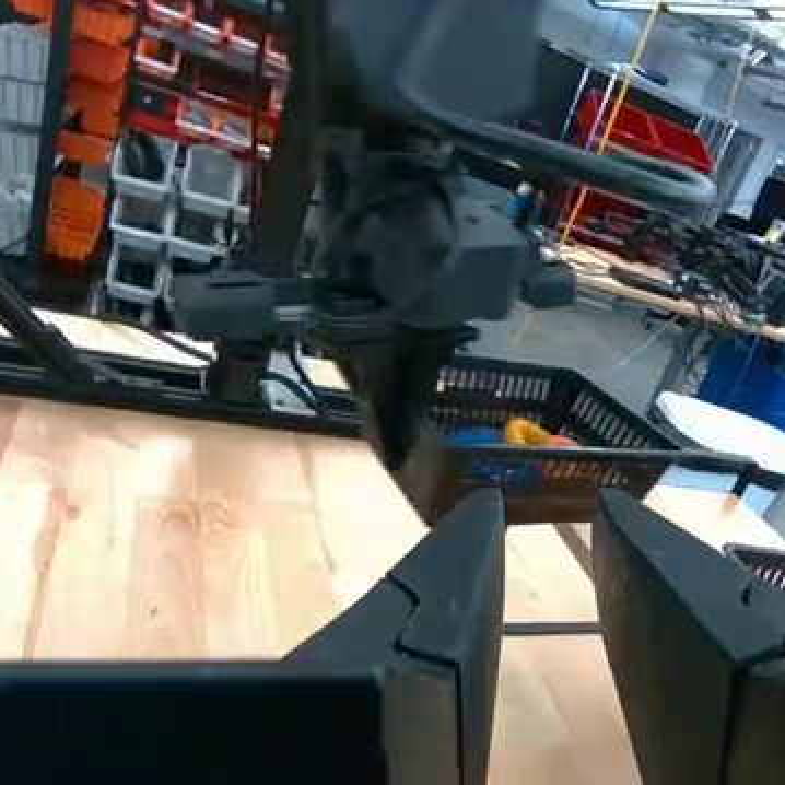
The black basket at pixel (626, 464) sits 37.7cm from the camera.
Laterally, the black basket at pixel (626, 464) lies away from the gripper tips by 6.9cm to the right.
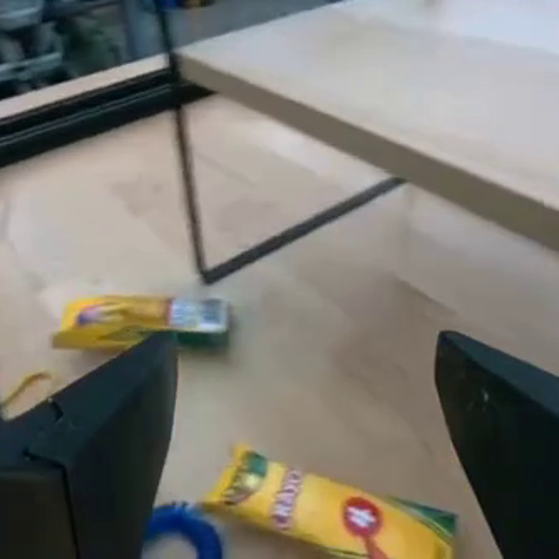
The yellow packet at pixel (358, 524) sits 20.0cm from the camera.
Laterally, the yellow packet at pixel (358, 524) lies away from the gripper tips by 2.9cm to the right.
